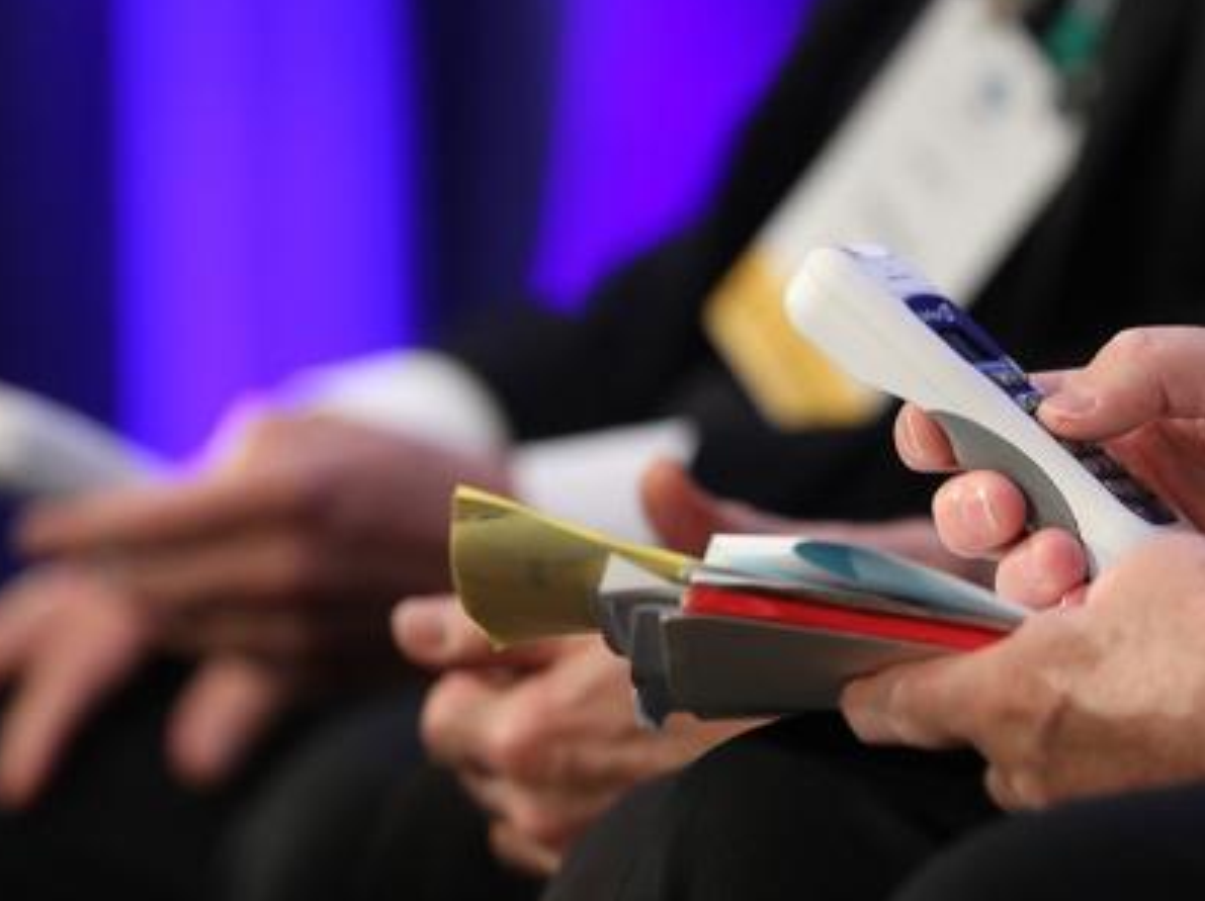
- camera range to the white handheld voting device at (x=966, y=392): 1.32 m
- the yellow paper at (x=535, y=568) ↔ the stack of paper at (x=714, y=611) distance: 0.07 m
